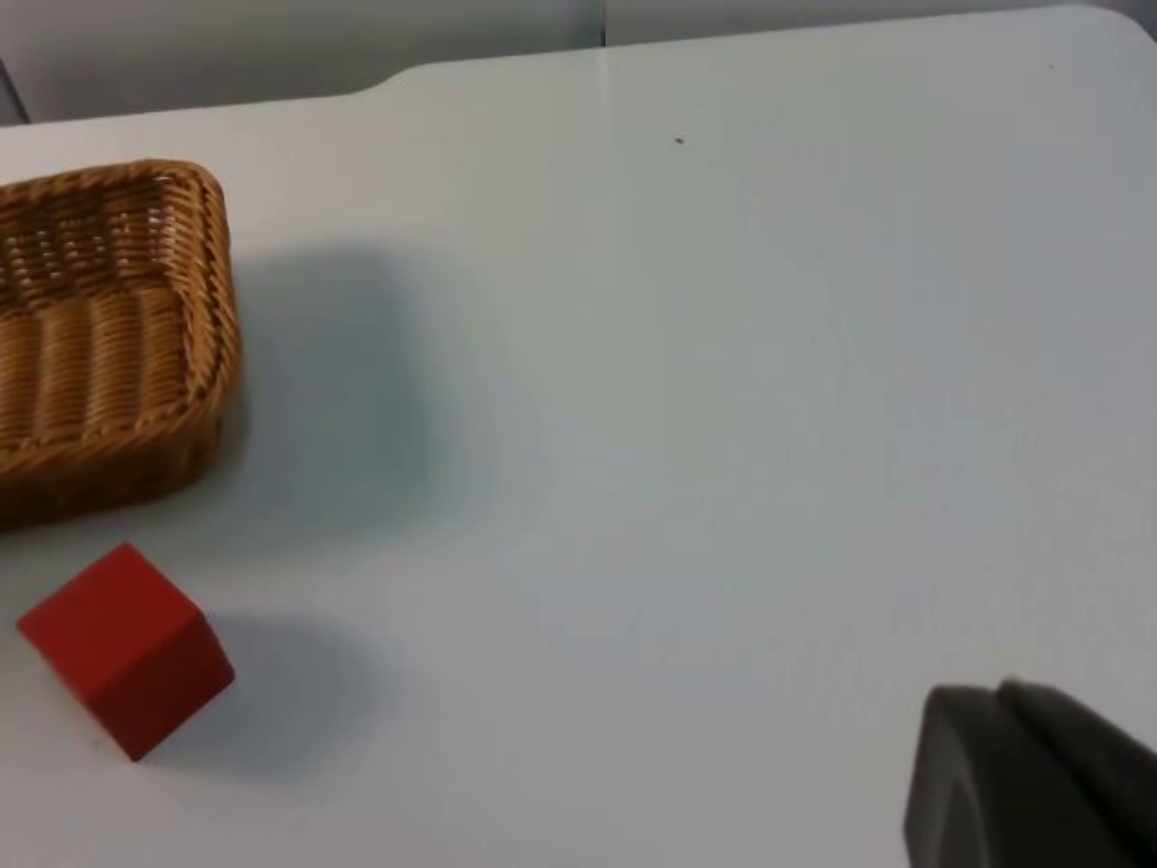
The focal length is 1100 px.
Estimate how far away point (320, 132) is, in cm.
69.8
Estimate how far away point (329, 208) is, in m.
0.645
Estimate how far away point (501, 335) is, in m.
0.567
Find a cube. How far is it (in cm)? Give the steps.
Pixel: (122, 646)
Edge pixels: (74, 578), (191, 716)
Size in the image = √((191 - 74)² + (716 - 578)²) = 181 px
Actual size ≈ 6.8 cm
Distance = focal length · actual size / size in the image = 1100 · 6.8 / 181 = 41.3 cm
